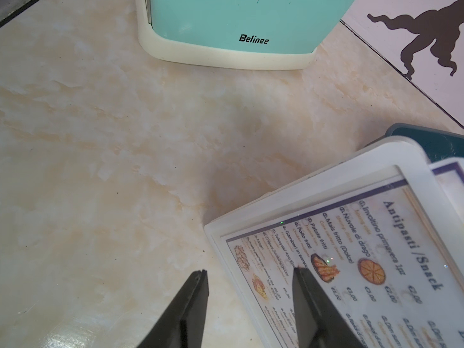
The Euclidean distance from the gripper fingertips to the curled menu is 9.6cm.
